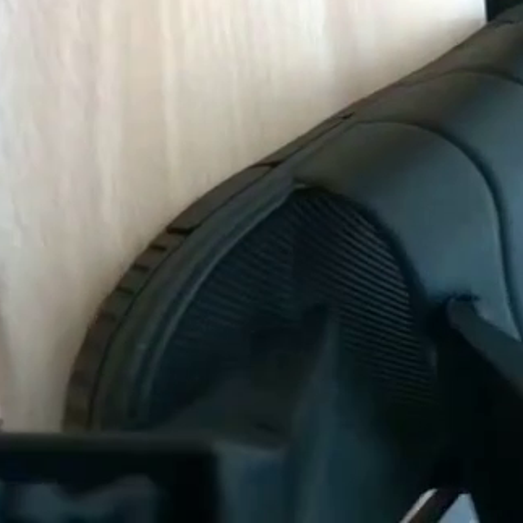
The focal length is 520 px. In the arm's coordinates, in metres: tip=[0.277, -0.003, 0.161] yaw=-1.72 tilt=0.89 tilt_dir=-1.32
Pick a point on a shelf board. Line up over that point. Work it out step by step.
Shelf board: at (135, 102)
Spot straight below the gripper: (381, 322)
Error right in the picture: about -0.037 m
Error up in the picture: about 0.044 m
Picture right, in the arm's axes = (cos(yaw), sin(yaw)) = (cos(-1.72), sin(-1.72)) = (-0.149, -0.989)
Picture up, in the arm's axes = (-sin(yaw), cos(yaw)) = (0.989, -0.149)
Move = error right * picture right + error up * picture up = -0.037 * (-0.149, -0.989) + 0.044 * (0.989, -0.149) = (0.049, 0.030) m
Goal = tip + move = (0.277, -0.003) + (0.049, 0.030) = (0.326, 0.027) m
Distance to move = sqrt(0.049^2 + 0.030^2) = 0.057 m
Lined up already (within 0.02 m)? 0.057 >= 0.02, so no
